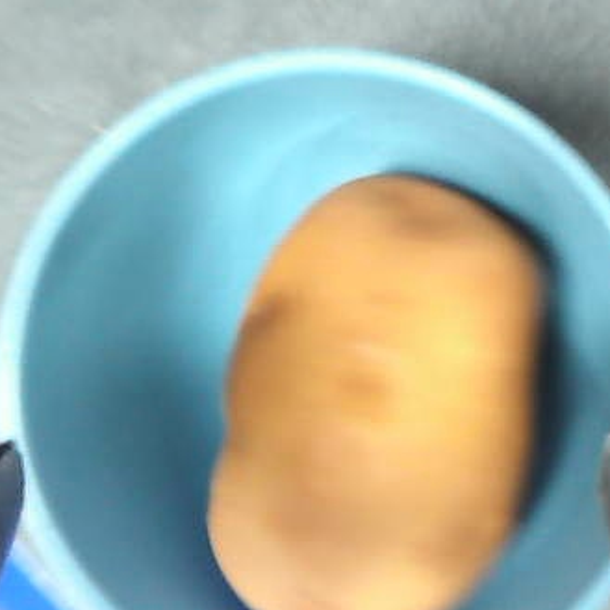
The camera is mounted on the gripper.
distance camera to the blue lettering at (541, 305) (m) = not in this picture
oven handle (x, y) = not in view
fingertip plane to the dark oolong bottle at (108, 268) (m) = not in the image
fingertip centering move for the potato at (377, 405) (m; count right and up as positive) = (0.009, 0.002)
